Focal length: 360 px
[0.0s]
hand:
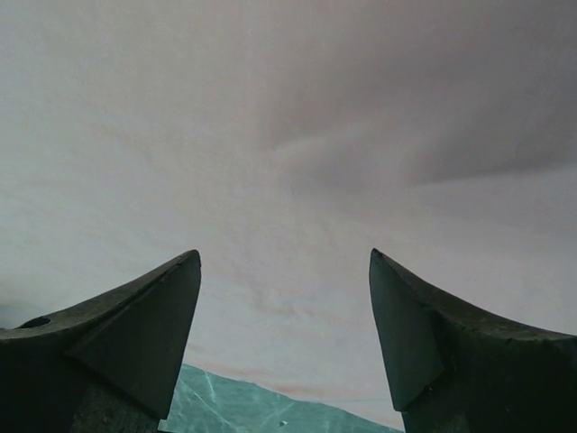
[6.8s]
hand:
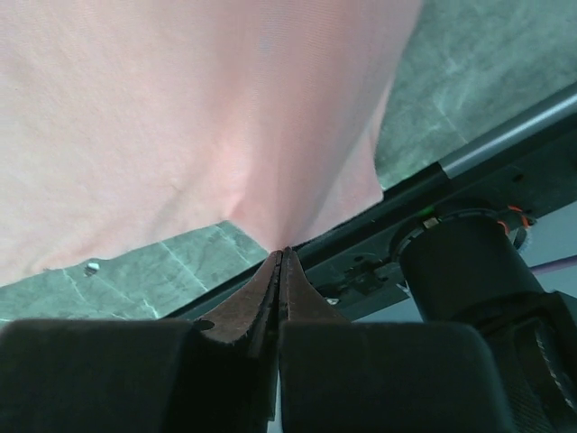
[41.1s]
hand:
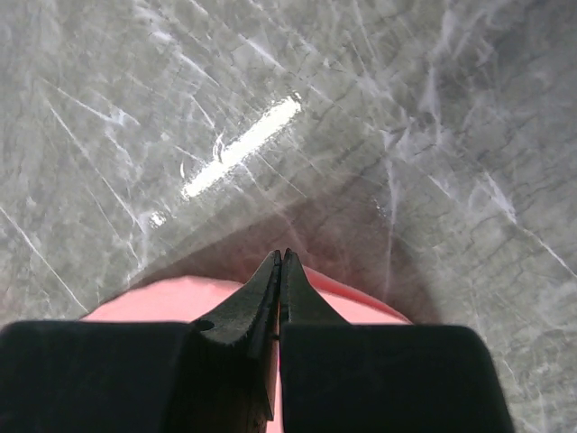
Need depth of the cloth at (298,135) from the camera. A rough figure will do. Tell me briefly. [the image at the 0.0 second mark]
Maybe 17 centimetres.

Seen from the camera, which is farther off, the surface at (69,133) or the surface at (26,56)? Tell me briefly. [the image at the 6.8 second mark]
It would be the surface at (69,133).

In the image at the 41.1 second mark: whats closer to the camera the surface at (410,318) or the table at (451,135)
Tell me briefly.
The table at (451,135).

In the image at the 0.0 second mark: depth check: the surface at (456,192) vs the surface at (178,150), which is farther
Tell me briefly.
The surface at (178,150) is further.

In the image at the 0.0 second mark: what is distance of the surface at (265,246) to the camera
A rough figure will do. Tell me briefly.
I'd say 22 centimetres.

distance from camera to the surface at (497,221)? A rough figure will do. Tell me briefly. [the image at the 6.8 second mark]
The depth is 22 centimetres.

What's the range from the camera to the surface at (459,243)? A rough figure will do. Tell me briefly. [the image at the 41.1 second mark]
I'd say 19 centimetres.

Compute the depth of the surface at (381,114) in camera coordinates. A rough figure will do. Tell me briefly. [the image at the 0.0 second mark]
That's 15 centimetres.

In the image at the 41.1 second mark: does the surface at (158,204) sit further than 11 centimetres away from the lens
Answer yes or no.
Yes

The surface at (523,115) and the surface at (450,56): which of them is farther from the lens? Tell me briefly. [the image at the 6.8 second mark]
the surface at (523,115)

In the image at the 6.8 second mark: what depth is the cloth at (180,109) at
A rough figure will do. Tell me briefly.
It's 14 centimetres away.

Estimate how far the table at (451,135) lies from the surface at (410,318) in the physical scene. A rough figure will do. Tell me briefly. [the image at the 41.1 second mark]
About 12 centimetres.

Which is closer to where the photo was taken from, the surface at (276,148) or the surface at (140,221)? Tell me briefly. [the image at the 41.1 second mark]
The surface at (276,148) is nearer the lens.

